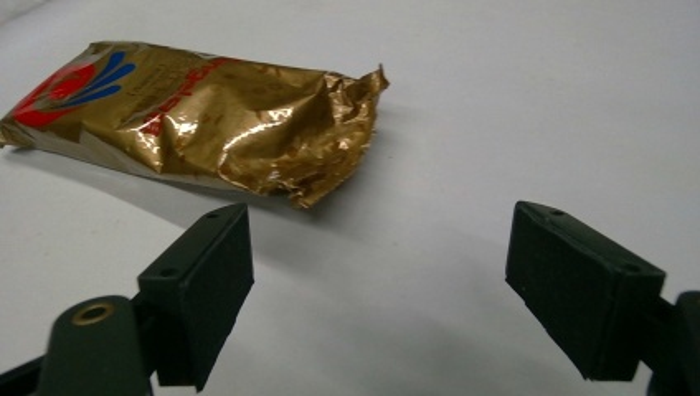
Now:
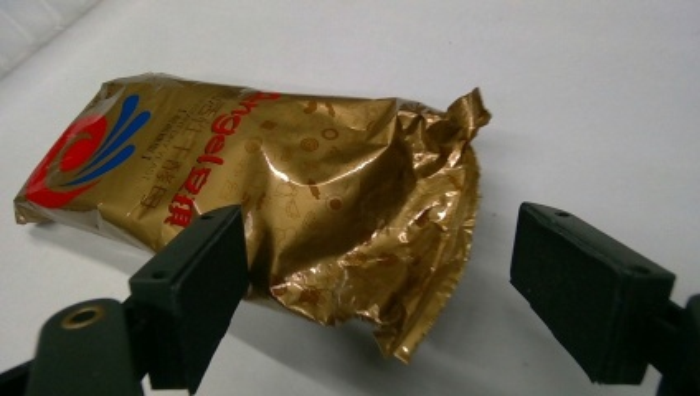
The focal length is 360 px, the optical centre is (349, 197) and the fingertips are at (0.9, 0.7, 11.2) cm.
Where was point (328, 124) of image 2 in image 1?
[275, 81]
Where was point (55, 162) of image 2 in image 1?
[43, 93]
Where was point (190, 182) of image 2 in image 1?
[163, 105]
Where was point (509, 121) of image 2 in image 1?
[412, 101]
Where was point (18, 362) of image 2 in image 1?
out of view
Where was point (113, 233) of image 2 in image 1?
[91, 144]
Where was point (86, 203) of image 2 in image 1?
[70, 122]
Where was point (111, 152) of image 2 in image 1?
[98, 88]
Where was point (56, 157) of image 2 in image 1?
[45, 90]
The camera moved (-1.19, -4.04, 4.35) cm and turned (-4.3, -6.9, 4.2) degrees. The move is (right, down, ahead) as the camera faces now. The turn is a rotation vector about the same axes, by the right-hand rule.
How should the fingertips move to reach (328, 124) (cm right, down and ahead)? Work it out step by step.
Same point in image 1: (275, 81)
Lens distortion: small
Corrected for the turn = (275, 81) rotated by (4.3, 6.9, -4.2) degrees = (309, 57)
Disparity in y = 57 − 124 = -67 px
Pixels from centre = 57 − 197 = -140 px
Depth = (focal length × move down − pixels from centre × move ahead) ÷ disparity = (360 × (-4.04) − (-140) × 4.35) ÷ (-67) = (-1454.4 − (-609)) ÷ (-67) = -845.4 ÷ (-67) = 12.6 cm
Right of the camera = (x − centre x) × depth ÷ focal length = (328 − 349) × 12.6 ÷ 360 = -0.7 cm
Down from the camera = (y − centre y) × depth ÷ focal length = (124 − 197) × 12.6 ÷ 360 = -2.6 cm
Offset = (right, down, depth) − fingertips = (-0.7, -2.6, 12.6) − (0.9, 0.7, 11.2) = (-1.6, -3.3, 1.4) cm
Is that point where the fingertips would close? no
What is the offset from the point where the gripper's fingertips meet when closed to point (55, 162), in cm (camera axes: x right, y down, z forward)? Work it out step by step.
Same point in image 1: (43, 93)
Lens distortion: small
Corrected for the turn = (43, 93) rotated by (4.3, 6.9, -4.2) degrees = (99, 94)
Disparity in y = 94 − 162 = -68 px
Pixels from centre = 94 − 197 = -103 px
Depth = (focal length × move down − pixels from centre × move ahead) ÷ disparity = (360 × (-4.04) − (-103) × 4.35) ÷ (-68) = (-1454.4 − (-448.05)) ÷ (-68) = -1006.35 ÷ (-68) = 14.8 cm
Right of the camera = (x − centre x) × depth ÷ focal length = (55 − 349) × 14.8 ÷ 360 = -12.1 cm
Down from the camera = (y − centre y) × depth ÷ focal length = (162 − 197) × 14.8 ÷ 360 = -1.4 cm
Offset = (right, down, depth) − fingertips = (-12.1, -1.4, 14.8) − (0.9, 0.7, 11.2) = (-13.0, -2.1, 3.6) cm
Is that point where the fingertips would close? no
